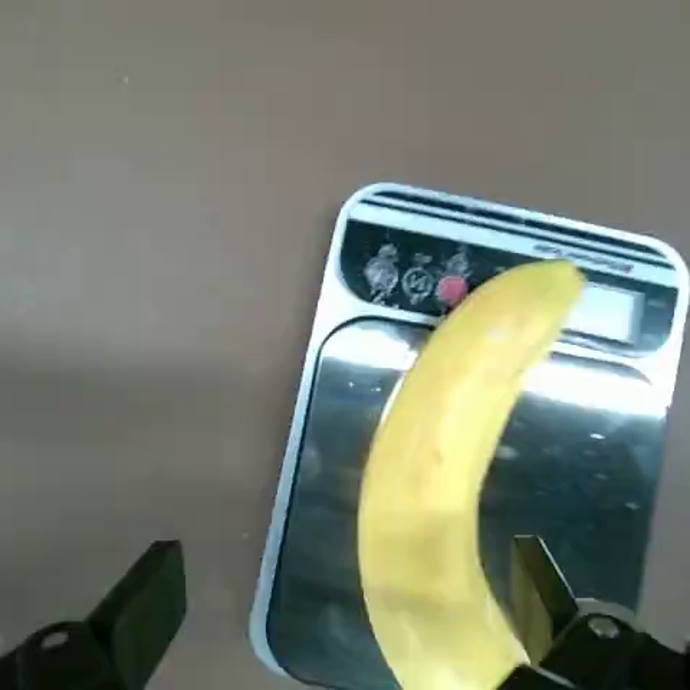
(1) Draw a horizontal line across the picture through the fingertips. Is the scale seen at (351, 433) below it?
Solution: no
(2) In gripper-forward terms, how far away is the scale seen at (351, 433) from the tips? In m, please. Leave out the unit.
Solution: 0.069
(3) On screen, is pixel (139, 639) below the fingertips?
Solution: yes
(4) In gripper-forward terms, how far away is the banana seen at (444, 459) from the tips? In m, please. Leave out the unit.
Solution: 0.034
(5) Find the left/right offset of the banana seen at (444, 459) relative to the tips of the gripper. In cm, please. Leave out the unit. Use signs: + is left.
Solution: -2.9
